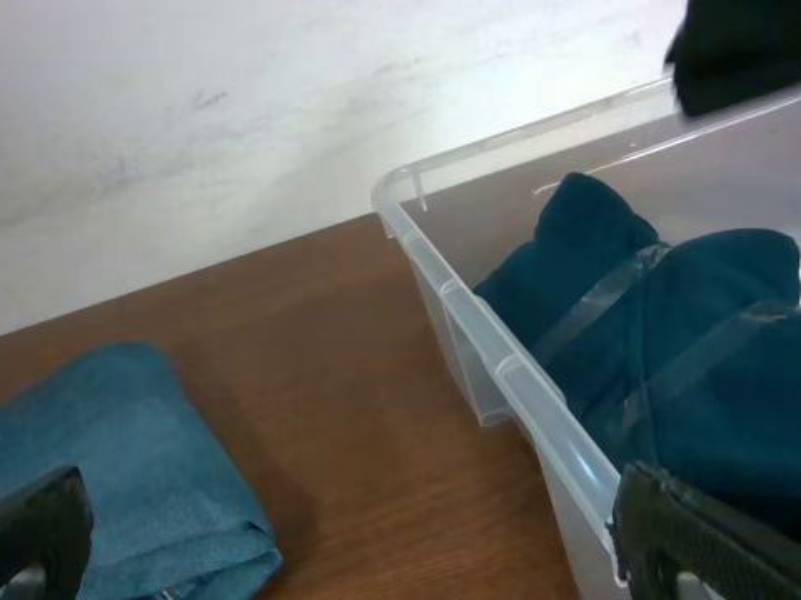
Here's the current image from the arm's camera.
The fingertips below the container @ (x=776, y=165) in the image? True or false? True.
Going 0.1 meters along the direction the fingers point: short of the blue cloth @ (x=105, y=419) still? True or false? true
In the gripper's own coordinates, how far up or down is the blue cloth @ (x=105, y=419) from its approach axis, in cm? It's 13.9 centimeters down in the gripper's frame.
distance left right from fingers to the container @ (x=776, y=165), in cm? 27.8 centimeters right.
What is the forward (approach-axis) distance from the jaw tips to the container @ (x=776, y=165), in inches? 11.4 inches ahead.
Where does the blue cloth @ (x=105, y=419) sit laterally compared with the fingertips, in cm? Best guess: 15.4 centimeters left.
